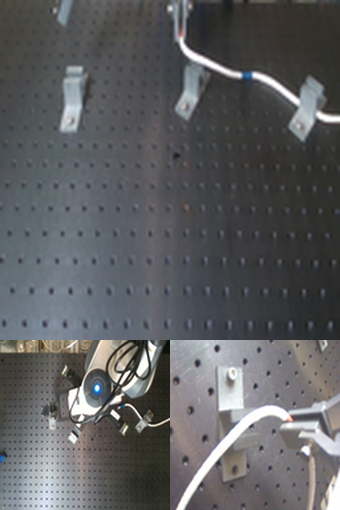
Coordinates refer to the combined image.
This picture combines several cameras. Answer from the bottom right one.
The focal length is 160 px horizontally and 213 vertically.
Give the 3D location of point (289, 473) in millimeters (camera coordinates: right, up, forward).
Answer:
(47, -50, 218)

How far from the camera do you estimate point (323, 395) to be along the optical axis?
0.273 meters

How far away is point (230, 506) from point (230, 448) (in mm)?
47

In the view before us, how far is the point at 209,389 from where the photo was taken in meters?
0.157

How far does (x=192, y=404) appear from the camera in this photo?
140 millimetres

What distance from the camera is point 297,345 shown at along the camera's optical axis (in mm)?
235

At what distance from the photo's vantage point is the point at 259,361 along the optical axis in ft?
0.610

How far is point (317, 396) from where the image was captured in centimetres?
26.0

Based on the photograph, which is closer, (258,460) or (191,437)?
(191,437)

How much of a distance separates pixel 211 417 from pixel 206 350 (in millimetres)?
49

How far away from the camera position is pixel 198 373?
5.64 inches

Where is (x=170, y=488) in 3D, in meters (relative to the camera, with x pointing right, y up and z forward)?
(-0.074, -0.042, 0.127)

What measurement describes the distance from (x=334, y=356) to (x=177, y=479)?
0.328 metres

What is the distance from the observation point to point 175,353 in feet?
0.423

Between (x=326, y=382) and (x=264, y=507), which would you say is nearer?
(x=264, y=507)

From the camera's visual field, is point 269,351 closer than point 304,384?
Yes

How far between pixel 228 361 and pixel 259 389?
0.146 ft
